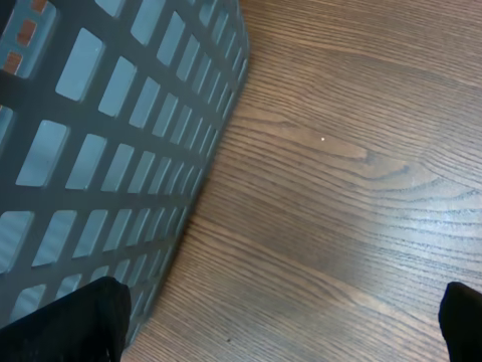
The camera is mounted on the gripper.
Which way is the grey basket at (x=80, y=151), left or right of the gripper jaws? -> Left
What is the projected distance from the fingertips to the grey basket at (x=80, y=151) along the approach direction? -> 6.2 centimetres
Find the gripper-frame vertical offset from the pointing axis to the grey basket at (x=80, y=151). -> Up by 2.2 centimetres
